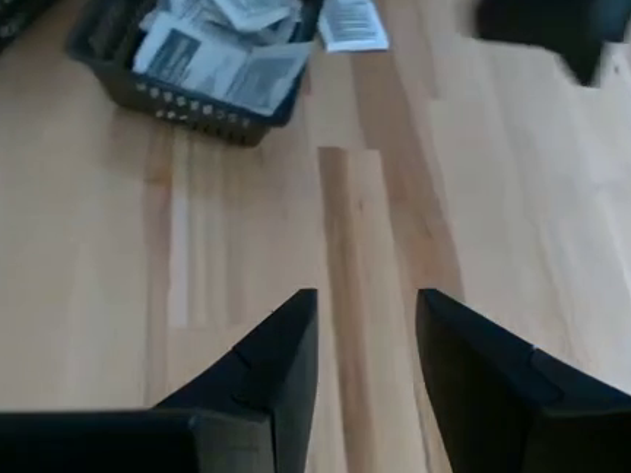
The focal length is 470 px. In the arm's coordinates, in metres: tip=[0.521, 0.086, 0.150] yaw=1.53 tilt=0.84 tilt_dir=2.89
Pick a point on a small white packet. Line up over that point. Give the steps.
Small white packet: at (351, 27)
Where the gripper would land: (281, 387)
Offset right in the image ≈ 0.038 m
Offset up in the image ≈ 0.257 m
Image right, in the arm's axes = (cos(yaw), sin(yaw)) = (cos(1.53), sin(1.53)) = (0.041, 0.999)
Image up, in the arm's axes = (-sin(yaw), cos(yaw)) = (-0.999, 0.041)
Move = offset right × image right + offset up × image up = 0.038 × (0.041, 0.999) + 0.257 × (-0.999, 0.041) = (-0.255, 0.048) m
New position = tip + move = (0.521, 0.086) + (-0.255, 0.048) = (0.266, 0.134) m
Length of the move = √((-0.255)² + 0.048²) = 0.259 m
Lined up to begin with (within 0.02 m)? 0.259 ≥ 0.02, so no
